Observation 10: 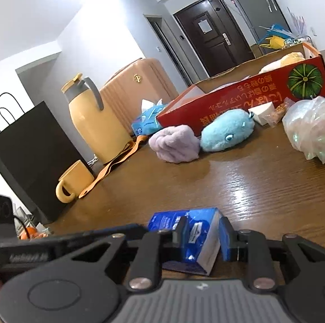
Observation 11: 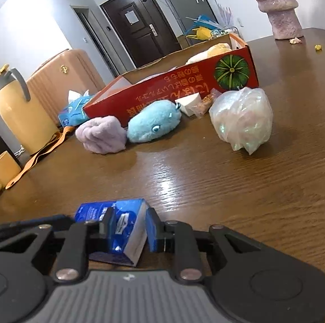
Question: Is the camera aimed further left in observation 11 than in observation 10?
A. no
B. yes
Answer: A.

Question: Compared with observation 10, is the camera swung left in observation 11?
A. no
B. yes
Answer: A.

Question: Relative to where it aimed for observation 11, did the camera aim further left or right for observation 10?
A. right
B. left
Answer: B.

